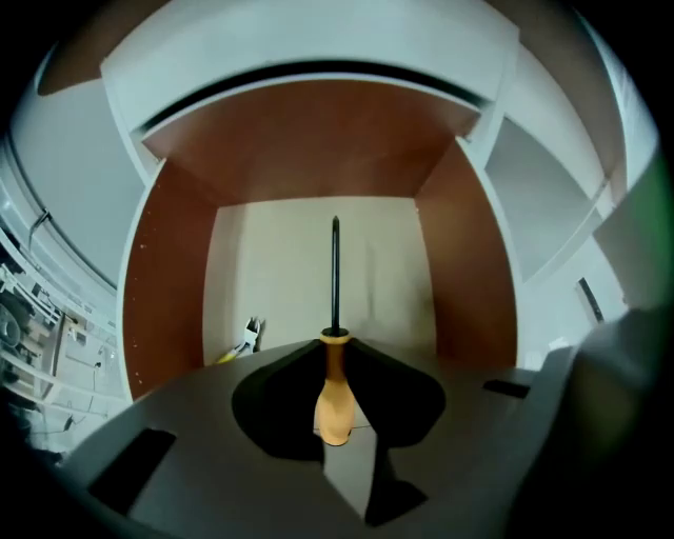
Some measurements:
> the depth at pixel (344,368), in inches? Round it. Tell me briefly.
Maybe 4 in.
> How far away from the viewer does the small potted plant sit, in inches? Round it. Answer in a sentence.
I can't see the small potted plant here.
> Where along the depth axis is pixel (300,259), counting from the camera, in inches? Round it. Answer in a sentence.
Its depth is about 7 in.
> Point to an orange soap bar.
The camera can't see the orange soap bar from here.
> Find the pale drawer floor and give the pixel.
(274,264)
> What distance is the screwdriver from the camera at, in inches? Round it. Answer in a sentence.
It's 4 in away.
